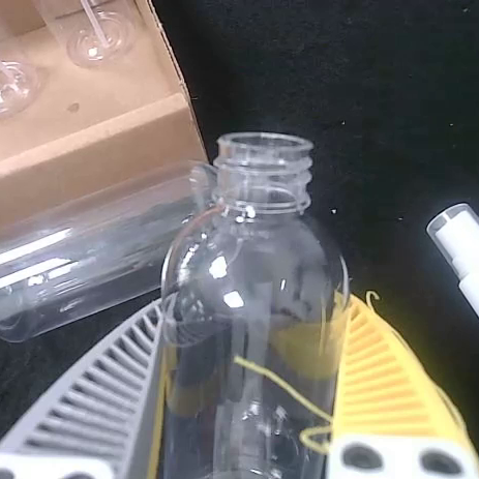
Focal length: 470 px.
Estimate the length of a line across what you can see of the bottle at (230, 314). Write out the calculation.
Actual size ≈ 4.1 cm
Edge pixels: (163, 314), (346, 314)
Size in the image = 346 - 163 = 183 px
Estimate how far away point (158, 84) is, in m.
0.228
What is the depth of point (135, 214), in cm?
16.0
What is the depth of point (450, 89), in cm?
22.7
